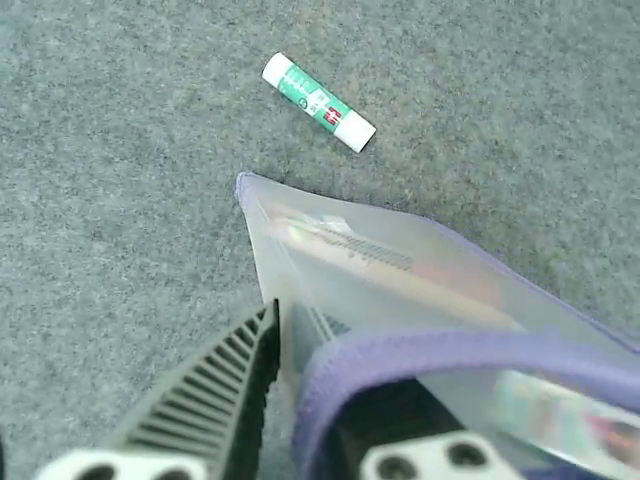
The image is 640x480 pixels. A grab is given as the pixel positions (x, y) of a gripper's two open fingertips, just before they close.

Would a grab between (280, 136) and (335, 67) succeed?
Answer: Yes

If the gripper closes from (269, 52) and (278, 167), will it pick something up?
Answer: No

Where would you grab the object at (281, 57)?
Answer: [[299, 130], [334, 86]]

